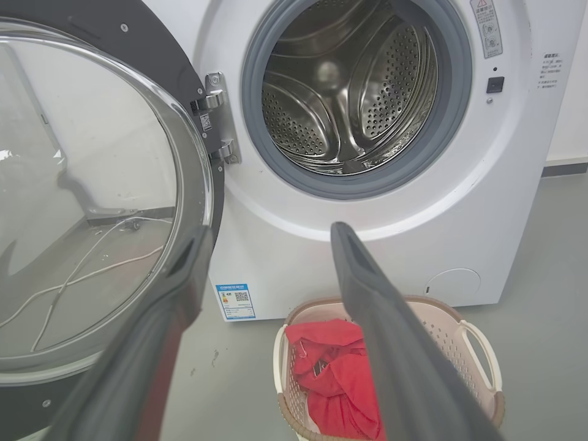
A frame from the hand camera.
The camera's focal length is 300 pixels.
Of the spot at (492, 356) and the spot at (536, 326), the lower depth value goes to the spot at (492, 356).
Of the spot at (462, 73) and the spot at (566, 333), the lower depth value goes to the spot at (462, 73).
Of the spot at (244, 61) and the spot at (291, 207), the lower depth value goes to the spot at (244, 61).
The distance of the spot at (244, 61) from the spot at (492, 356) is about 54 cm.
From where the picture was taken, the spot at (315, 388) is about 49 cm away.
